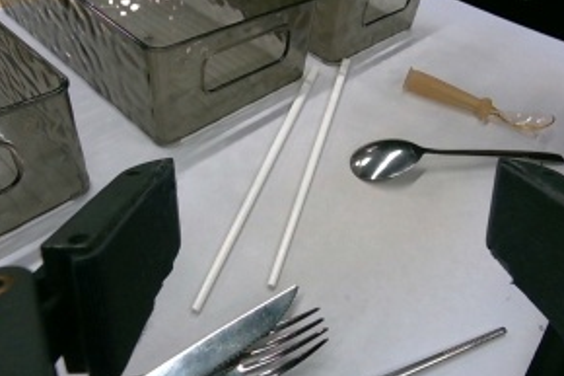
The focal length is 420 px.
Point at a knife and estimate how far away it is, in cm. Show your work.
Location: (222, 345)
Opposite edges: (214, 333), (230, 360)
Span in pixels = √((230 − 214)² + (360 − 333)²) = 31 px
True span ≈ 1.4 cm
Depth = focal length × true span / span in pixels = 420 × 1.4 / 31 = 19.0 cm
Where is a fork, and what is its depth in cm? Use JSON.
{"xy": [284, 347], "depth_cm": 20.3}
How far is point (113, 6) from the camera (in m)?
0.426
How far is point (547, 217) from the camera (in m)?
0.078
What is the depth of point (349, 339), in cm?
21.1
